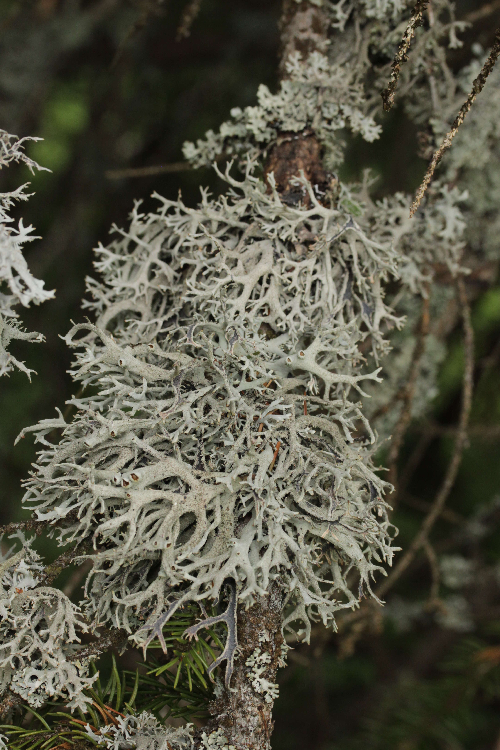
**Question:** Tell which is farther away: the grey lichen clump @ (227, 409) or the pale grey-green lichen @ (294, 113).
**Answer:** The pale grey-green lichen

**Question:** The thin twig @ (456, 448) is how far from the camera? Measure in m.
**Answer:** Around 0.194 metres

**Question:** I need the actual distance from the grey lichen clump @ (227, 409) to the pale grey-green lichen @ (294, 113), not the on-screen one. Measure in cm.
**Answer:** Around 6.5 centimetres

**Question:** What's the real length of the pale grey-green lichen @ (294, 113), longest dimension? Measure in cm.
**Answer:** Around 3.7 centimetres

